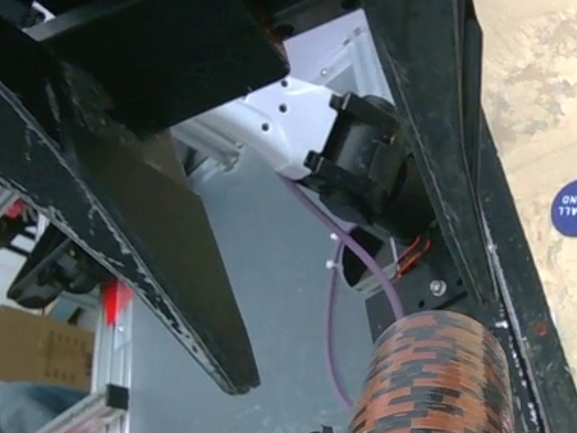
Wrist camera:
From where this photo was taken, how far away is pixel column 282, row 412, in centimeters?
63.4

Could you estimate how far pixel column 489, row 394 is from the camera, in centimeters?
13.7

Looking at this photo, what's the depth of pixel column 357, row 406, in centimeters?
14.6

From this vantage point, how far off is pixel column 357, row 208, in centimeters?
51.3

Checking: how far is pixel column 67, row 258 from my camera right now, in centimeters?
93.3

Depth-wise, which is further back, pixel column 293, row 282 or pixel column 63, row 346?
pixel column 63, row 346

